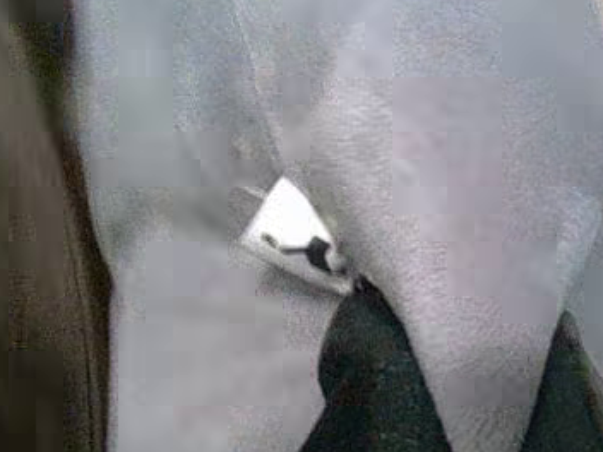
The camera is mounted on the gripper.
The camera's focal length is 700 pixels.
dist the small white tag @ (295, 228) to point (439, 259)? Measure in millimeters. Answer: Close to 45 mm.
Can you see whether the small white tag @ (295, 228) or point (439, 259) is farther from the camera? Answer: It's the small white tag @ (295, 228).
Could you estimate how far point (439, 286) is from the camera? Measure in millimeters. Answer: Depth: 67 mm.
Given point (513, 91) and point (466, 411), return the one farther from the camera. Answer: It would be point (513, 91).
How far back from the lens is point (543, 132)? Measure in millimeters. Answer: 89 mm or so.
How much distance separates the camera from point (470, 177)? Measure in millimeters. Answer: About 75 mm from the camera.
